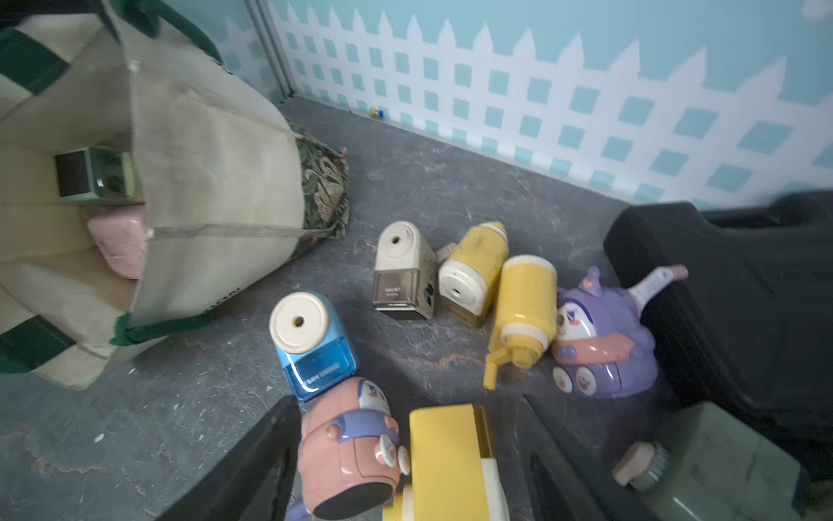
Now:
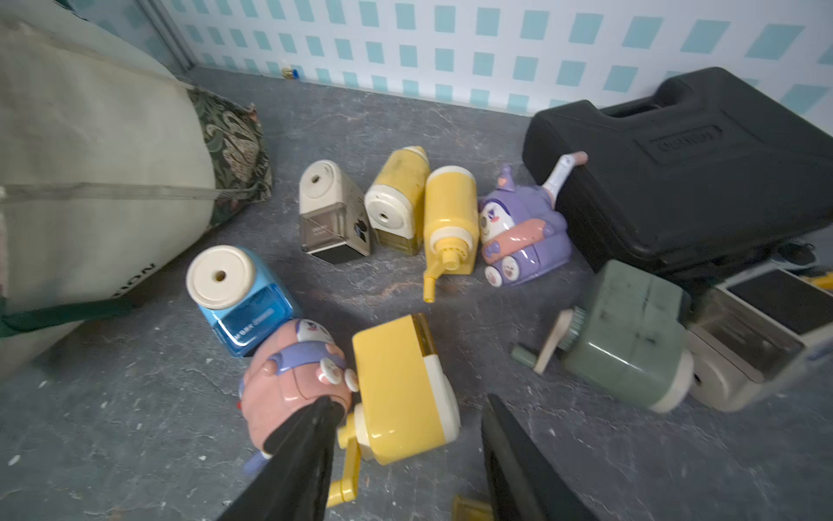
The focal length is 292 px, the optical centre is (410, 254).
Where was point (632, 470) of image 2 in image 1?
out of view
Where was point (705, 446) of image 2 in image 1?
out of view
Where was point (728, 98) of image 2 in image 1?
out of view
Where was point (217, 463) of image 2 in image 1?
out of view
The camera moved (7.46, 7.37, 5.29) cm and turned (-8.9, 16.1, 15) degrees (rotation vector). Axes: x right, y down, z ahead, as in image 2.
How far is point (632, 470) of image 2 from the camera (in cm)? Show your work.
Same point in image 1: out of view, so can't triangulate
Estimated depth ≈ 20.2 cm
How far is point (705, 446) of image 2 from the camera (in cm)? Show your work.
Same point in image 1: out of view, so can't triangulate
Estimated depth ≈ 20.8 cm
